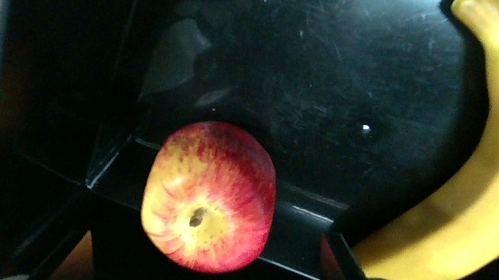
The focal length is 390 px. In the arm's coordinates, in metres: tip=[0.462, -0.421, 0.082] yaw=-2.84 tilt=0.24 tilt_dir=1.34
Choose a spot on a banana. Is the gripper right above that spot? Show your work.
Banana: pixel (479, 192)
Going straight down, the gripper lands at: (212, 234)
Error right in the image ≈ 0.131 m
Error up in the image ≈ 0.006 m
Image right, in the arm's axes = (cos(yaw), sin(yaw)) = (cos(-2.84), sin(-2.84)) = (-0.955, -0.297)
Image up, in the arm's axes = (-sin(yaw), cos(yaw)) = (0.297, -0.955)
Move = error right * image right + error up * image up = 0.131 * (-0.955, -0.297) + 0.006 * (0.297, -0.955) = (-0.123, -0.045) m
New position = tip + move = (0.462, -0.421) + (-0.123, -0.045) = (0.339, -0.466) m
Distance to move = sqrt((-0.123)^2 + (-0.045)^2) = 0.131 m
Lined up (within 0.02 m)? 0.131 >= 0.02, so no
